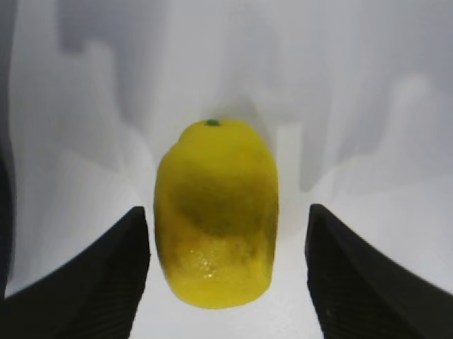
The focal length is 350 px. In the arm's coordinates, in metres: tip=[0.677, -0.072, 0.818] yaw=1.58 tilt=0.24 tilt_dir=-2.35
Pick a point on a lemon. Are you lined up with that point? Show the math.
Lemon: at (216, 215)
Spot straight below the gripper: (224, 229)
Offset right in the image ~ -0.002 m
Offset up in the image ~ 0.008 m
Image right, in the arm's axes = (cos(yaw), sin(yaw)) = (cos(1.58), sin(1.58)) = (-0.009, 1.000)
Image up, in the arm's axes = (-sin(yaw), cos(yaw)) = (-1.000, -0.009)
Move = offset right * image right + offset up * image up = -0.002 * (-0.009, 1.000) + 0.008 * (-1.000, -0.009) = (-0.008, -0.002) m
New position = tip + move = (0.677, -0.072) + (-0.008, -0.002) = (0.669, -0.074) m
Distance to move = sqrt((-0.008)**2 + (-0.002)**2) = 0.008 m
Lined up (within 0.02 m)? 0.008 < 0.02, so yes
